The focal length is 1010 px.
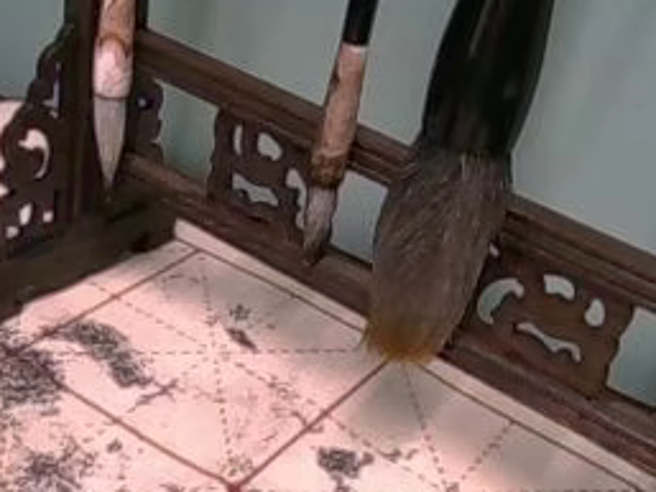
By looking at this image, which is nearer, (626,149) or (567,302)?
(567,302)

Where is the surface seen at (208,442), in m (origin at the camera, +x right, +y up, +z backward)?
(-0.040, -0.065, -0.331)

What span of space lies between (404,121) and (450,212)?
0.166 meters

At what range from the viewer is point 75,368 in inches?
13.82

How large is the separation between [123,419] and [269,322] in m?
0.080

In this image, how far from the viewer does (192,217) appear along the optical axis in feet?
1.135

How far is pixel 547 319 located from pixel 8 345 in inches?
7.46

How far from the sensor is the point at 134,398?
1.121 ft

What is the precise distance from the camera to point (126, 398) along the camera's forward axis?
1.119ft

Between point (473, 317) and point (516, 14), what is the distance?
3.77 inches

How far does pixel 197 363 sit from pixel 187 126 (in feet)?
0.386

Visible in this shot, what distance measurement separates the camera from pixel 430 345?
285mm

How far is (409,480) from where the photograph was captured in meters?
0.332

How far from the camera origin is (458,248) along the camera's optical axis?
26.1cm

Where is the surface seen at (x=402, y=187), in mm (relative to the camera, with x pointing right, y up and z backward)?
(19, 15, -263)

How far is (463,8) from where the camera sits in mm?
242

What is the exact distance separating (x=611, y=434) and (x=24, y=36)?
1.207 ft

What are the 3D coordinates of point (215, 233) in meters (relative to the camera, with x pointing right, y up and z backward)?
(-0.038, 0.004, -0.342)

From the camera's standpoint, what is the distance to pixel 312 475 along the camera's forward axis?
0.325m
